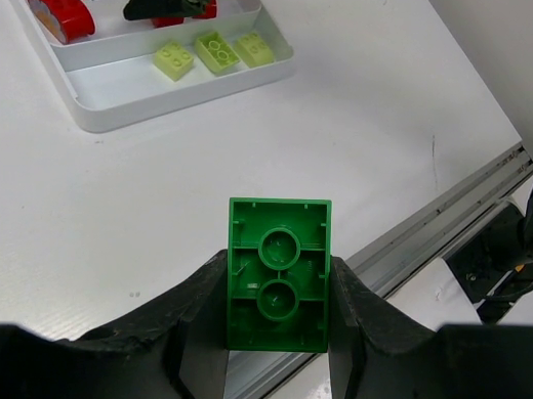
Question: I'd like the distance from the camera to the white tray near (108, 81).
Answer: 428 mm

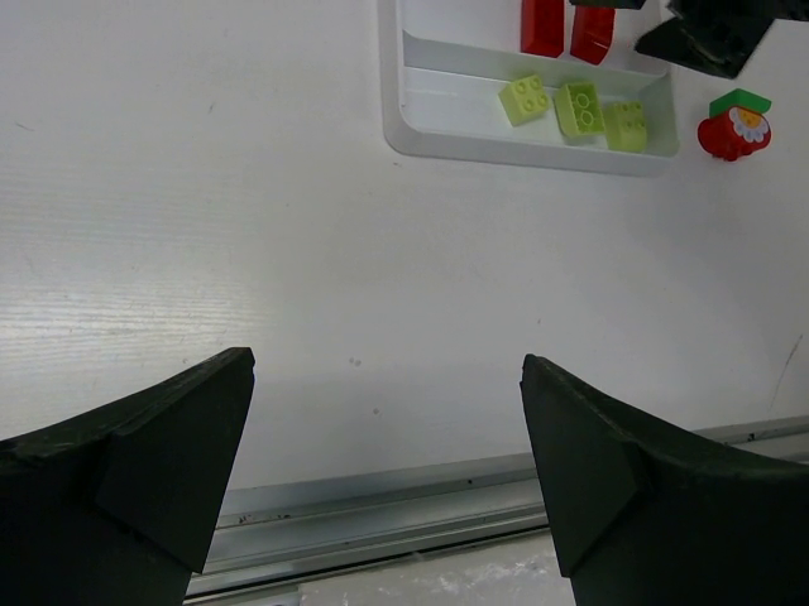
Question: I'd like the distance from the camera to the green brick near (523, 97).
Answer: 418 mm

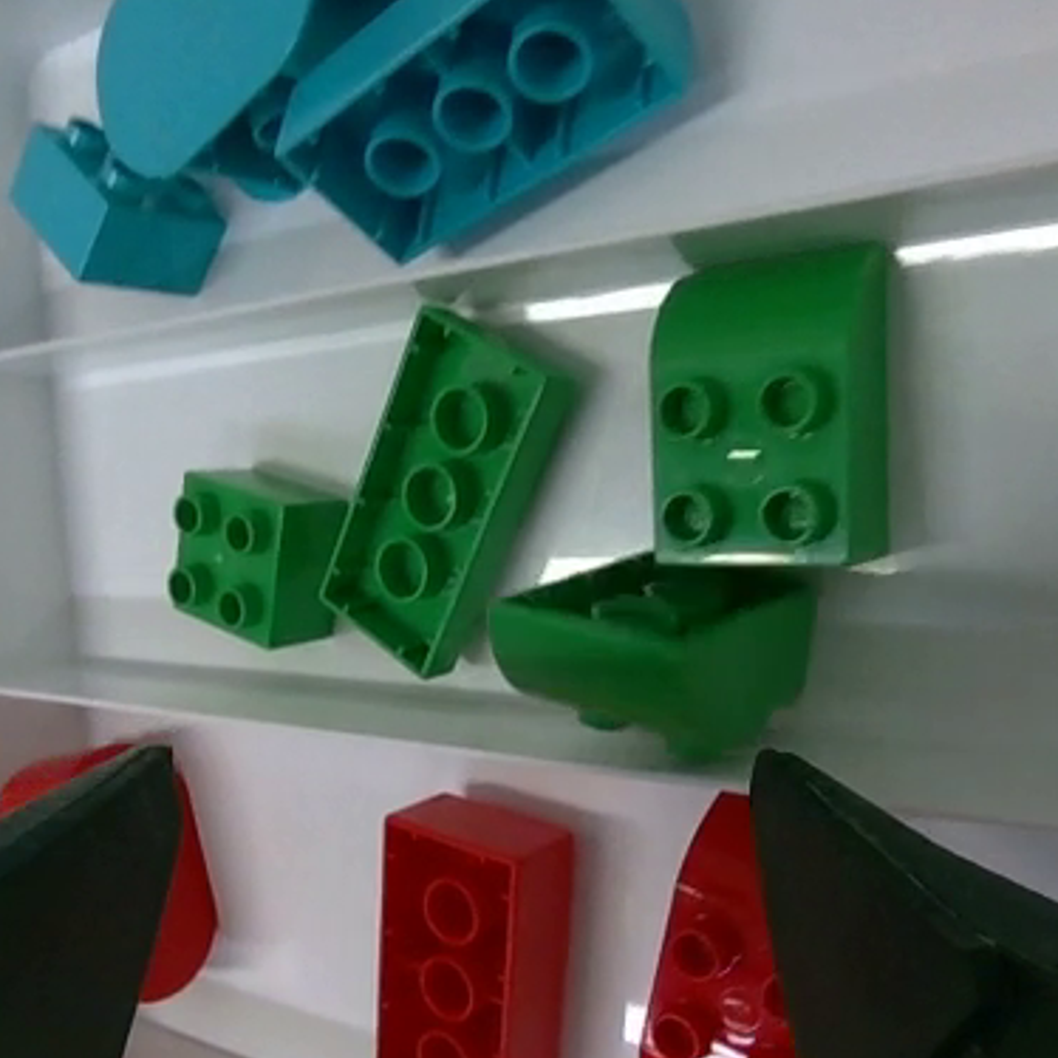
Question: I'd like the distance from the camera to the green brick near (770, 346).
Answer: 160 mm

